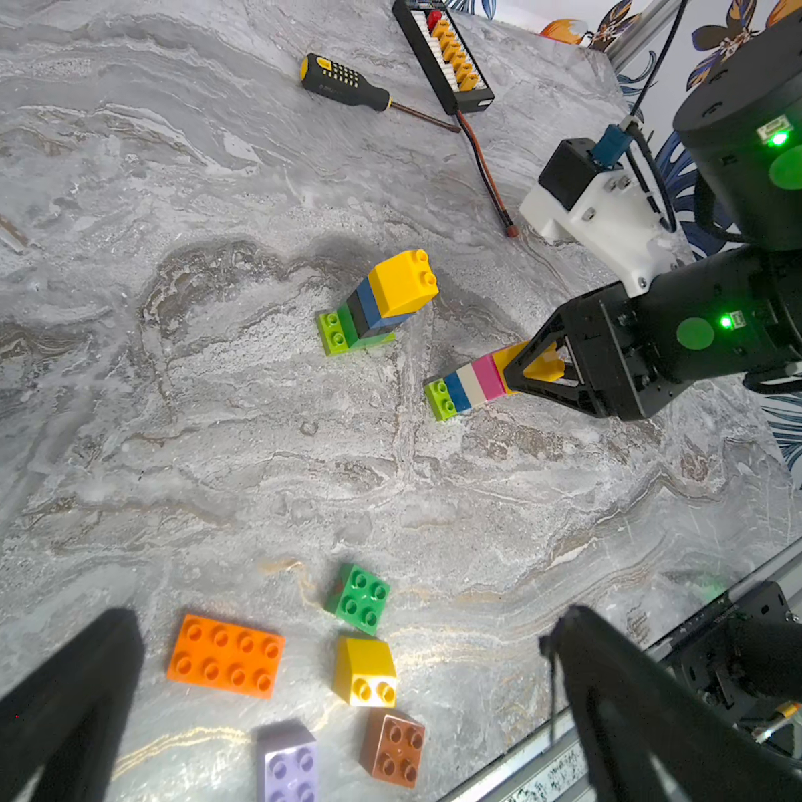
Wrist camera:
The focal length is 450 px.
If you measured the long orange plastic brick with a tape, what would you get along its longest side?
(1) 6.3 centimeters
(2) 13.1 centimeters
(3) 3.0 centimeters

1

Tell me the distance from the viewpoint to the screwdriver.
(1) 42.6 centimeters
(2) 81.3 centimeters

1

